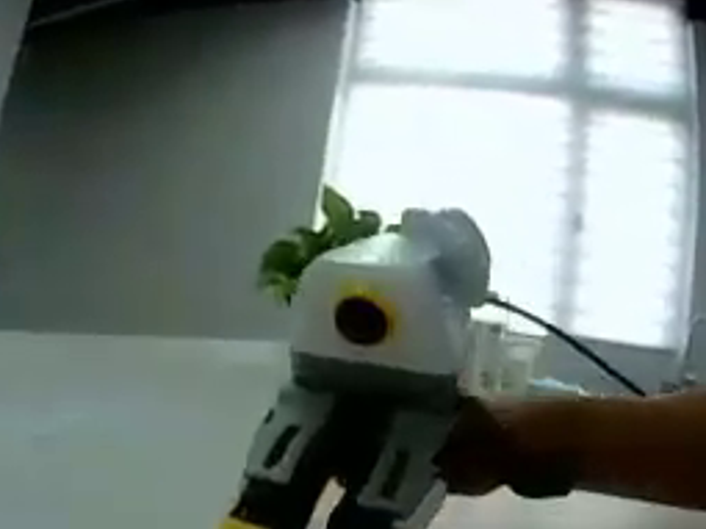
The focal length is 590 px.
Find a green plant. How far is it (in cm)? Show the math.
Location: (275, 275)
Edge pixels: (272, 293), (352, 209)
Apparent span = sqrt((352 - 272)**2 + (293 - 209)**2) = 116 px
Actual span ~ 23.0 cm
Distance from the camera = focal length * actual span / apparent span = 590 * 23.0 / 116 = 117.0 cm
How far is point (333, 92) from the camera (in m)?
2.611
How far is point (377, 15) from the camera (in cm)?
257.0
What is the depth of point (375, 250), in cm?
25.7
